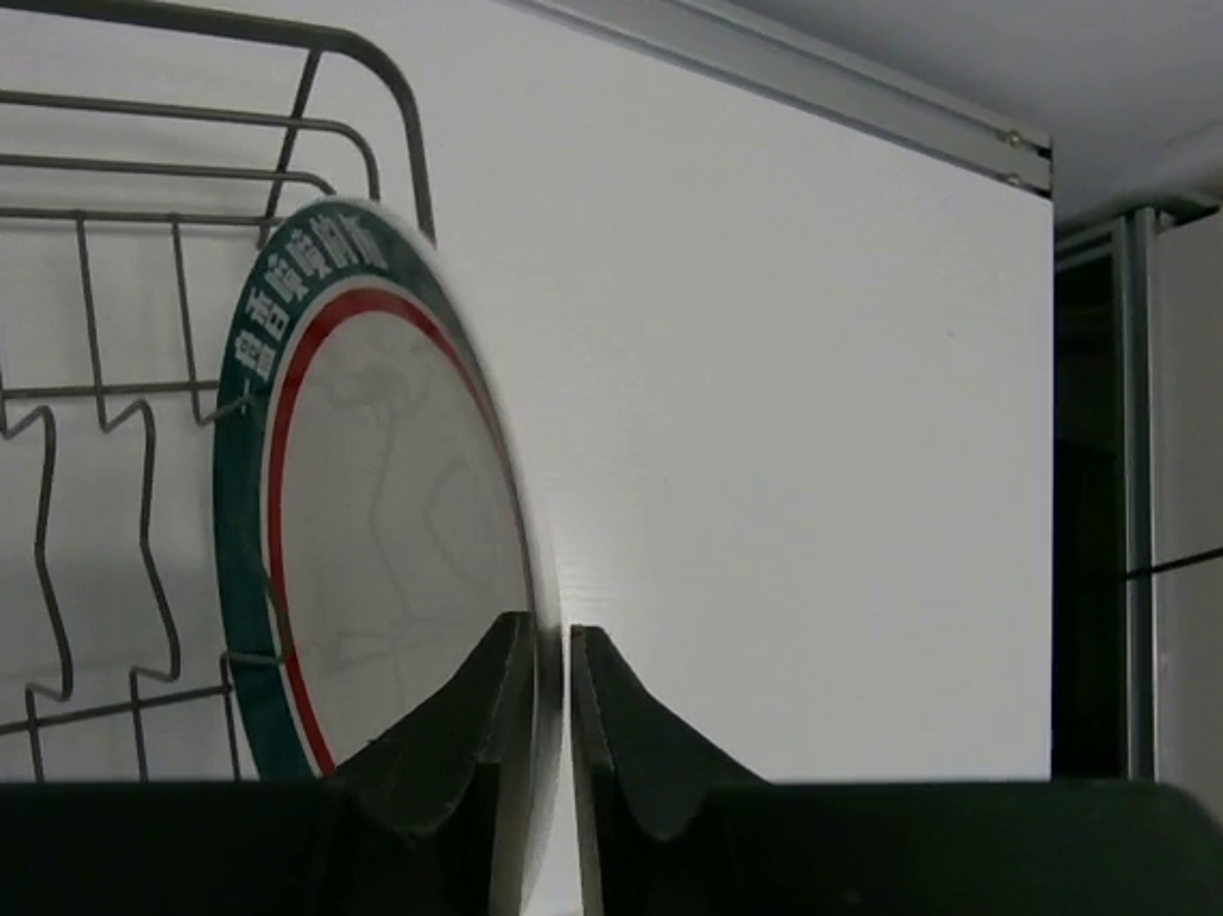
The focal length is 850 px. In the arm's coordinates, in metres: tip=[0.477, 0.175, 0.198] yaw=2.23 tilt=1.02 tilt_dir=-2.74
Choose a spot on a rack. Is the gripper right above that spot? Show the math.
Rack: at (78, 209)
Going straight down, the gripper lands at: (542, 641)
Gap right in the picture ≈ -0.102 m
Gap up in the picture ≈ 0.151 m
Picture right, in the arm's axes = (cos(yaw), sin(yaw)) = (cos(2.23), sin(2.23)) = (-0.612, 0.790)
Picture up, in the arm's axes = (-sin(yaw), cos(yaw)) = (-0.790, -0.612)
Move = gap right × picture right + gap up × picture up = -0.102 × (-0.612, 0.790) + 0.151 × (-0.790, -0.612) = (-0.057, -0.173) m
New position = tip + move = (0.477, 0.175) + (-0.057, -0.173) = (0.420, 0.002) m
Distance to move = √((-0.057)² + (-0.173)²) = 0.182 m
Lined up (within 0.02 m)? 0.182 ≥ 0.02, so no
